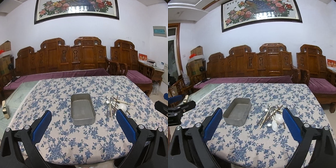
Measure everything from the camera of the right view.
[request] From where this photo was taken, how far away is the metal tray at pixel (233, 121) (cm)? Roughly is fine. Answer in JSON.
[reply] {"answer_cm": 37}
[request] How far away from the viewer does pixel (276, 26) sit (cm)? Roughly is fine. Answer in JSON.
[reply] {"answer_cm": 122}
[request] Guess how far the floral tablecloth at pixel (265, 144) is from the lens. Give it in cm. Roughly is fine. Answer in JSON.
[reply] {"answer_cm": 27}
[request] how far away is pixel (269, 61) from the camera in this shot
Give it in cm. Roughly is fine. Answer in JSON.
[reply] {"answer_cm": 146}
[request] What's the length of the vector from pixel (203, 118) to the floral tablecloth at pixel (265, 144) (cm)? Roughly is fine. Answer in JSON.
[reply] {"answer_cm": 44}
